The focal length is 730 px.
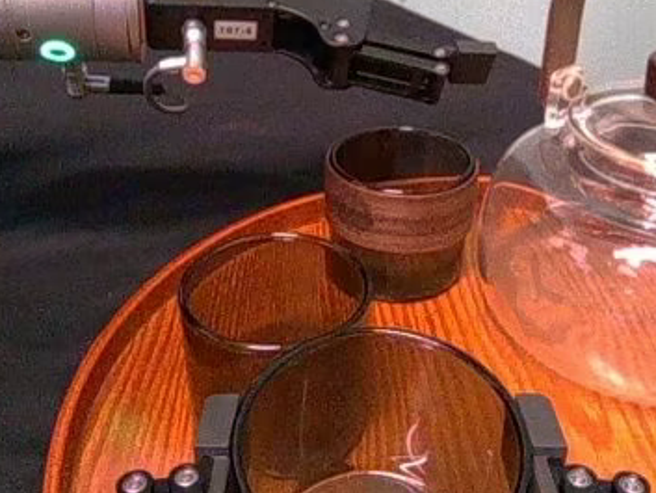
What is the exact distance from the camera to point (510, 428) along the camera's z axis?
0.173 metres

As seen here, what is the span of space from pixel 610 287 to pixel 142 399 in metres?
0.183

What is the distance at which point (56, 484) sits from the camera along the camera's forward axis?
0.244m

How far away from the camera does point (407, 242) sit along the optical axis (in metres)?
0.322

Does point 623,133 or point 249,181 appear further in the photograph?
point 249,181

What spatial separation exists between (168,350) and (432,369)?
156 mm

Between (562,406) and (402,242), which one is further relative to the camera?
(402,242)

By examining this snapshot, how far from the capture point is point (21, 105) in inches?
21.90

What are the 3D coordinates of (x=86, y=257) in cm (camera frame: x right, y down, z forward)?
(-12.4, 0.5, 38.2)

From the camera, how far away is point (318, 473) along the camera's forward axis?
0.203m

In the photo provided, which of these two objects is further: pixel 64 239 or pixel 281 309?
pixel 64 239

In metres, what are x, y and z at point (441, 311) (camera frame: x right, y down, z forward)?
(0.052, 0.030, 0.336)

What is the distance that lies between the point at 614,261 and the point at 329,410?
0.423 feet

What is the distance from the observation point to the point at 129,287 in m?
0.359

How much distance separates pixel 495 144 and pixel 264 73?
215mm

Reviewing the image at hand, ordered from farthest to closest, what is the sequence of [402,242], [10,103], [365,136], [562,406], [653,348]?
[10,103]
[365,136]
[402,242]
[562,406]
[653,348]

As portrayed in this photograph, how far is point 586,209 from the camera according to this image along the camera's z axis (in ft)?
0.893

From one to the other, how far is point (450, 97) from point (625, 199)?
1.013 feet

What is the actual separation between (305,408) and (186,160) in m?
0.307

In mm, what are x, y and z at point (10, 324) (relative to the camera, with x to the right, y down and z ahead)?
(-143, 35, 336)

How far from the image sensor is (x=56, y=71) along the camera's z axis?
2.033 ft

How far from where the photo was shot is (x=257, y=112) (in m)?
0.535

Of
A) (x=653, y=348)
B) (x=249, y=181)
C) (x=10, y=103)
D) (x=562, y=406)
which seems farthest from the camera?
(x=10, y=103)
